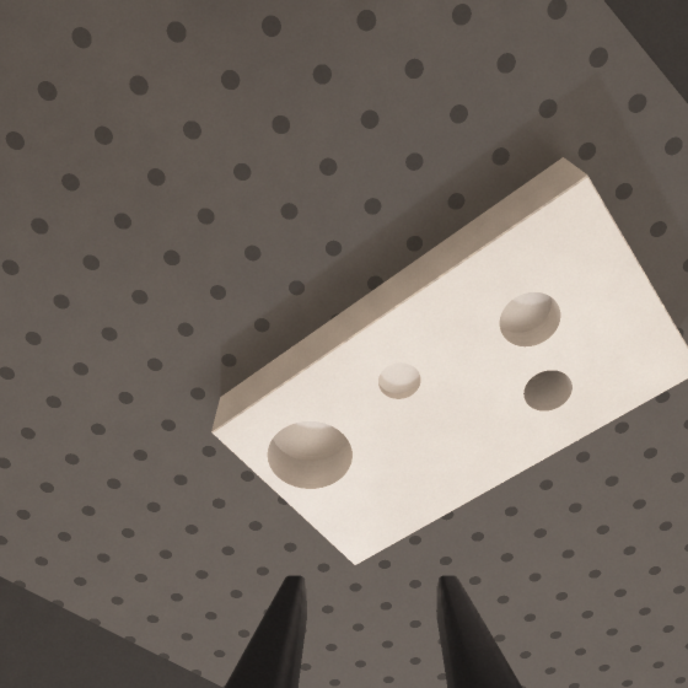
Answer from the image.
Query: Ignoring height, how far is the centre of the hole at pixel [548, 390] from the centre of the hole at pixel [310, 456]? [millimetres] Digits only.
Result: 90
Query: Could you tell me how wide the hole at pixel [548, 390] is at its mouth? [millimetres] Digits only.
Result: 17
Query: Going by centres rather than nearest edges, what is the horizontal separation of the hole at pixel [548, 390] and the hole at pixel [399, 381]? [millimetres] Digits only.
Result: 54
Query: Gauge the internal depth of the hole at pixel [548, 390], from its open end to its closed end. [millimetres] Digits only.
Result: 21
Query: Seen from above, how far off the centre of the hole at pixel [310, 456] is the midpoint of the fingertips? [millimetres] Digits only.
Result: 31
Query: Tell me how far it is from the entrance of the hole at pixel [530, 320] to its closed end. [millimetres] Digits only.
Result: 10
